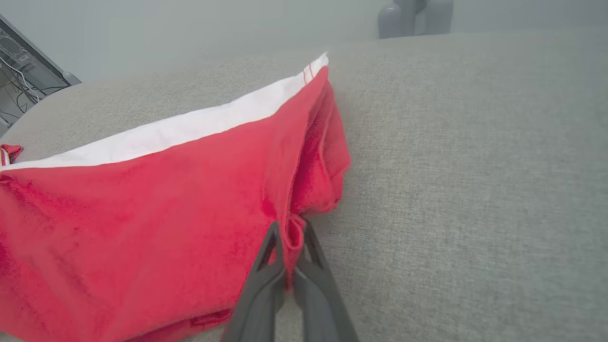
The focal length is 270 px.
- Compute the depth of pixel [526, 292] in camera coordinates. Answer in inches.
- Around 4.5 in
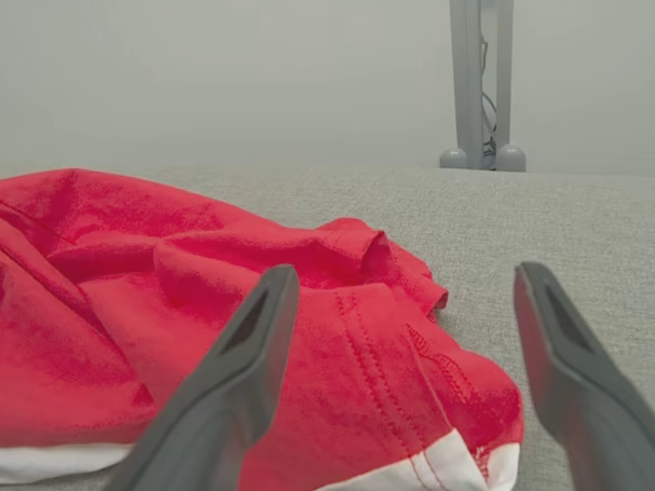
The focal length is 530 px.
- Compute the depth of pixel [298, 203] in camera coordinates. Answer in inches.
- Around 15.2 in
